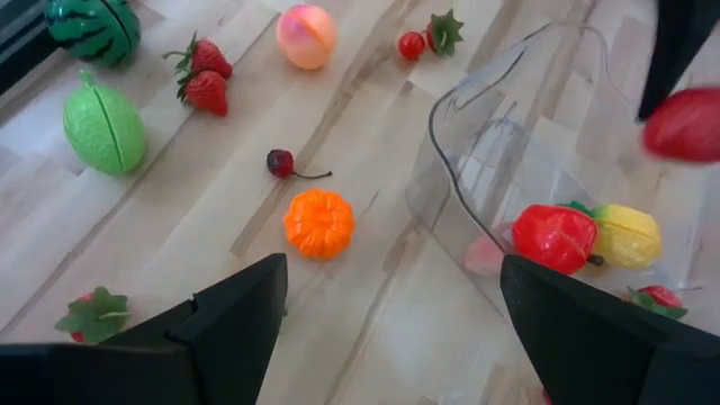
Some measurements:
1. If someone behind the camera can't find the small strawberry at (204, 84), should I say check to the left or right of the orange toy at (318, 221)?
Left
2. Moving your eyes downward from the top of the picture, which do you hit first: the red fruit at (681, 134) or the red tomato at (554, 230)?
The red fruit
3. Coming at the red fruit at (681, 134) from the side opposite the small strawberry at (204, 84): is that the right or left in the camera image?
Right
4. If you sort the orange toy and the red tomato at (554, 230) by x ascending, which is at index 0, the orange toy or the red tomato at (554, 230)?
The orange toy
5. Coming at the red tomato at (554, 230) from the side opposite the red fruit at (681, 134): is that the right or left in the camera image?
Left
